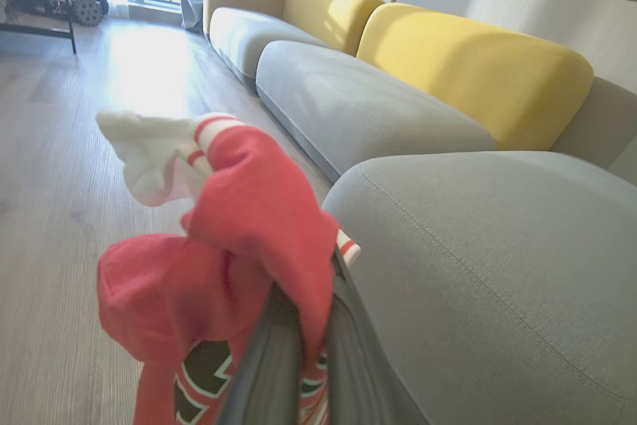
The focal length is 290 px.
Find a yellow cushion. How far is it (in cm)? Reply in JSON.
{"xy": [507, 75], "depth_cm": 103.8}
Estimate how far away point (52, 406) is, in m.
0.411
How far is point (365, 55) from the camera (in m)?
1.671
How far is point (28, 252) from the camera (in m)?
0.601
